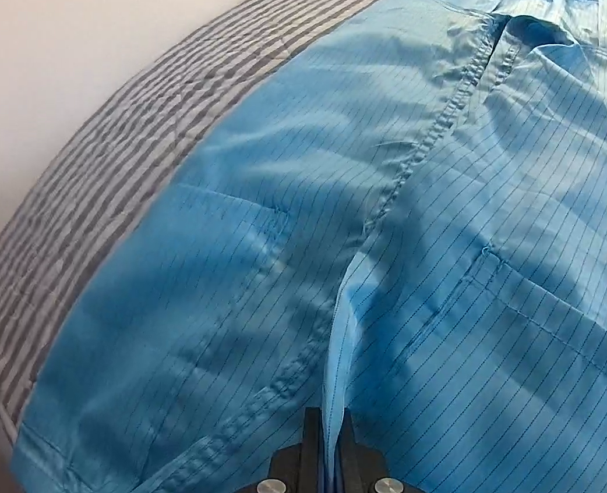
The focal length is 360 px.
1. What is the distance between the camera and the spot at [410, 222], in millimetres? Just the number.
141
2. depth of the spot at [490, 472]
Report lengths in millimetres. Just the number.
86
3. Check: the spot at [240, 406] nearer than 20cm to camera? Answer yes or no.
yes
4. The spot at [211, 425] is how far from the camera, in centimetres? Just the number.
12.1
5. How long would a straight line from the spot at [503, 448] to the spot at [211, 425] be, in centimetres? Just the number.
10.6
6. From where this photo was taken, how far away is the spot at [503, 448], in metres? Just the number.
0.088
